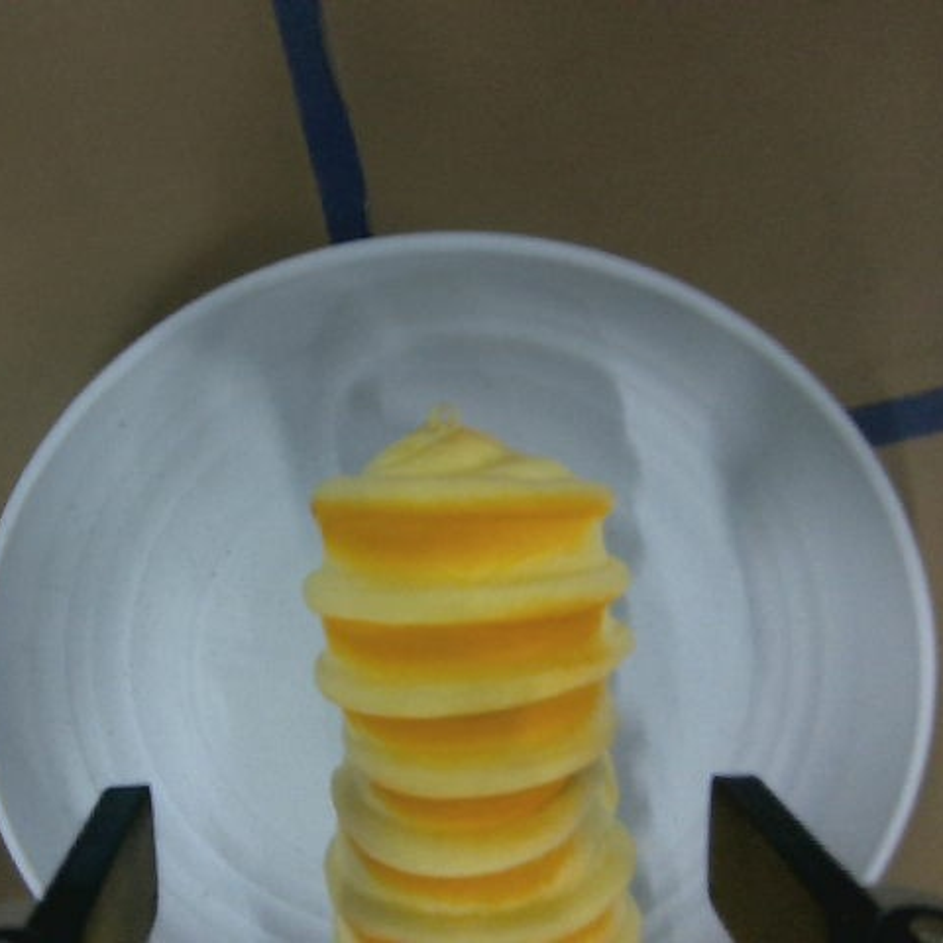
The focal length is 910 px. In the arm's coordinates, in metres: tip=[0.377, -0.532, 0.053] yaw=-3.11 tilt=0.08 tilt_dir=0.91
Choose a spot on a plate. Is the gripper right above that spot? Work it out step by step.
Plate: at (146, 647)
Spot straight below the gripper: (424, 783)
Gap right in the image: about -0.064 m
Gap up in the image: about 0.008 m
Image right, in the arm's axes = (cos(yaw), sin(yaw)) = (cos(-3.11), sin(-3.11)) = (-1.000, -0.032)
Image up, in the arm's axes = (-sin(yaw), cos(yaw)) = (0.032, -1.000)
Move = gap right * image right + gap up * image up = -0.064 * (-1.000, -0.032) + 0.008 * (0.032, -1.000) = (0.064, -0.006) m
Goal = tip + move = (0.377, -0.532) + (0.064, -0.006) = (0.441, -0.538) m
Length of the move = sqrt(0.064^2 + (-0.006)^2) = 0.064 m
Lined up (within 0.02 m)? 0.064 >= 0.02, so no
